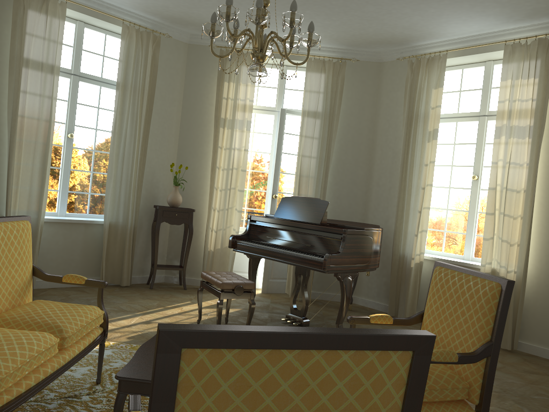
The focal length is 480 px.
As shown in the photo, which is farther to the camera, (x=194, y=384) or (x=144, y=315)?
(x=144, y=315)

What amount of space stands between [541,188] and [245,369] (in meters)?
5.14

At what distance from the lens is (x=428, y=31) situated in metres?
5.80

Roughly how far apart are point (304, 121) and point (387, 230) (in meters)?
1.91

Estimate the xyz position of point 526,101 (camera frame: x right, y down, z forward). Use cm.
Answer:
(275, -114, 518)

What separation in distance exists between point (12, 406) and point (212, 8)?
4968 mm

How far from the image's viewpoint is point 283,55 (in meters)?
3.13

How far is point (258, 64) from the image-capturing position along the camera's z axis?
9.09ft

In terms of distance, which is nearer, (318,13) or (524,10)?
(524,10)

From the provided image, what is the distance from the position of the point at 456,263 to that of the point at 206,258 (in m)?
3.34

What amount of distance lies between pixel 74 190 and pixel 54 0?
231 centimetres

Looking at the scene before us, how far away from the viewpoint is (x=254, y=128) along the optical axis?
7215mm

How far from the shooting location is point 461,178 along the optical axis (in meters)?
6.19

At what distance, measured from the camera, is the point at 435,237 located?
6.40 m

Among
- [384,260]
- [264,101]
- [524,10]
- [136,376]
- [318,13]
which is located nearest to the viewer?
[136,376]

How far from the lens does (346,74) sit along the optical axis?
685 centimetres

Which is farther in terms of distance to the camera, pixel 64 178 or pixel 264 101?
pixel 264 101

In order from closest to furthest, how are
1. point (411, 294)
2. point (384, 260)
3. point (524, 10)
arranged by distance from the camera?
point (524, 10)
point (411, 294)
point (384, 260)

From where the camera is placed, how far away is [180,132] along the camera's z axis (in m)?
6.93

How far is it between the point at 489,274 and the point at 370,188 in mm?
4268

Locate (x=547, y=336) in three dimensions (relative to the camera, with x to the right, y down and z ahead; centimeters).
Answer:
(291, 138, 506)

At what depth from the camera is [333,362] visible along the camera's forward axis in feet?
3.62

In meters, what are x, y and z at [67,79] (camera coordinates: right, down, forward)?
(-2.66, -1.62, 6.10)
